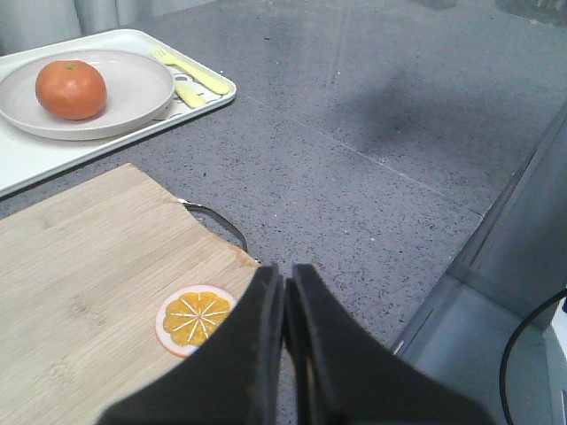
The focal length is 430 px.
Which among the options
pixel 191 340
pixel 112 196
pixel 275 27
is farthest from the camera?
pixel 275 27

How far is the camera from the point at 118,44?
663 millimetres

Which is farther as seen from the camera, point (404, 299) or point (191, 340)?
point (404, 299)

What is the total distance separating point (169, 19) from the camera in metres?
0.767

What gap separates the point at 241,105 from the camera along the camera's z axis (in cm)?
56.4

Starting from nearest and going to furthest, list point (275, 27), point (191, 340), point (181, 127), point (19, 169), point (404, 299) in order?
1. point (191, 340)
2. point (404, 299)
3. point (19, 169)
4. point (181, 127)
5. point (275, 27)

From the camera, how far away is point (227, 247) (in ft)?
1.170

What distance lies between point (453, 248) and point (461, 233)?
2.4 centimetres

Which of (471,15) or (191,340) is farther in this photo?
(471,15)

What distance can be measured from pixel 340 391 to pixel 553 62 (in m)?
0.869

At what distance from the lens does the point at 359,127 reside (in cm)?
54.6

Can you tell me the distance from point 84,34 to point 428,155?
21.76 inches

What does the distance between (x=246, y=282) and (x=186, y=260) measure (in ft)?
0.171

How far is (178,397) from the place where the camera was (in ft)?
0.202

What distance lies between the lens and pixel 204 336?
293 mm

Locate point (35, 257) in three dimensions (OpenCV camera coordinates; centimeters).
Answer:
(-19.1, 4.9, 33.6)

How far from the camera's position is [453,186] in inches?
18.56

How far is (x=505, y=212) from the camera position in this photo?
118.1cm

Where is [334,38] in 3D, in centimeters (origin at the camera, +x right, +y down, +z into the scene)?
(8.8, -27.2, 76.7)

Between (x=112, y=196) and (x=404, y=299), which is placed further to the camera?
(x=112, y=196)

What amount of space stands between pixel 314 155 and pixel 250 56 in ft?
0.884

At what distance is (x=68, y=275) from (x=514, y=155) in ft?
1.620

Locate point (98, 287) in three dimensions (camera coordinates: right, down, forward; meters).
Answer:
(-0.136, 0.069, 0.320)
